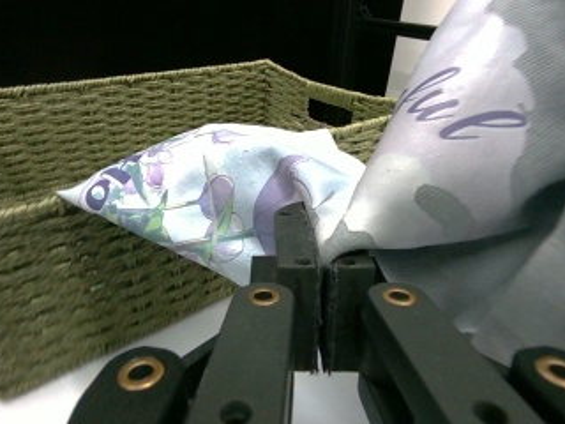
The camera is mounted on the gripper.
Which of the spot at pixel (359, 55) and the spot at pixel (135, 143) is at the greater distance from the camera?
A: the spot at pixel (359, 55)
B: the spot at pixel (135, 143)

A

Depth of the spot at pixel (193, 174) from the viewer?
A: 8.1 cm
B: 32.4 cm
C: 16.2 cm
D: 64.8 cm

C

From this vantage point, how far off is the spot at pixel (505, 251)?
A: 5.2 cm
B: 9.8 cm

B

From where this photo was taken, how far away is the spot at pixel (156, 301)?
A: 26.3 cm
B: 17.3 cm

A

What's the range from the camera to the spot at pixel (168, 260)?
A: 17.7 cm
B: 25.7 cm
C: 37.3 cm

B

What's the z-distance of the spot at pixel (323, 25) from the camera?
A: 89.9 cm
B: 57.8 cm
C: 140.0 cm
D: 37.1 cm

C

